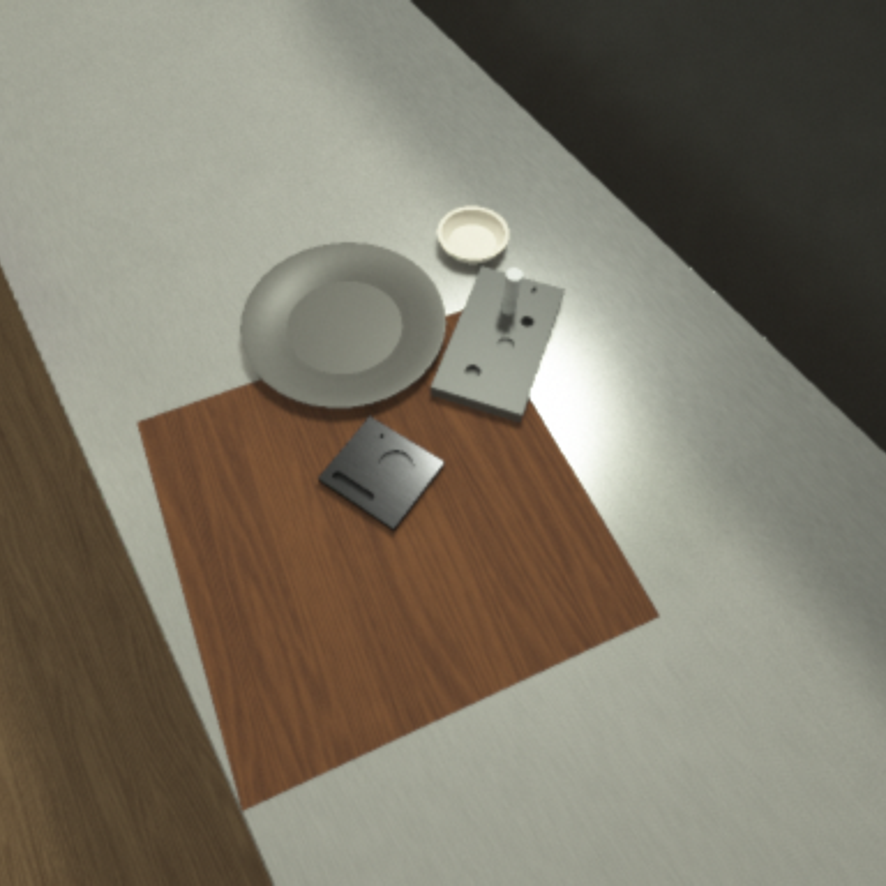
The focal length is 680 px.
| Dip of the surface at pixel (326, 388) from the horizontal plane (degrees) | 14 |
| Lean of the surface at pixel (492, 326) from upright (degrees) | 89 |
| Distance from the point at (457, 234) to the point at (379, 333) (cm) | 15.9 |
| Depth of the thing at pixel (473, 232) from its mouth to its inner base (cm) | 1.5 |
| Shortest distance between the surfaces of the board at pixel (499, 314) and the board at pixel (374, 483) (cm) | 5.6 |
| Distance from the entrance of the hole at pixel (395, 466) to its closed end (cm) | 0.4 |
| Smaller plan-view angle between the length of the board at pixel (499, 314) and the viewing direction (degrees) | 16 |
